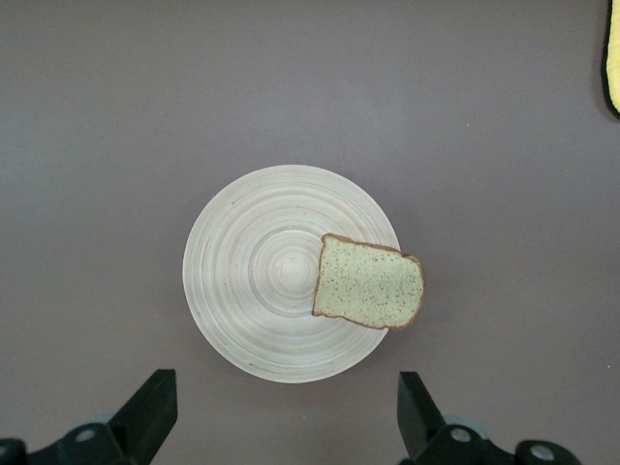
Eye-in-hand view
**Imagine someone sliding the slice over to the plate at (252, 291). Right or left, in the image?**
left

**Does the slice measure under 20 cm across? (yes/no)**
Yes

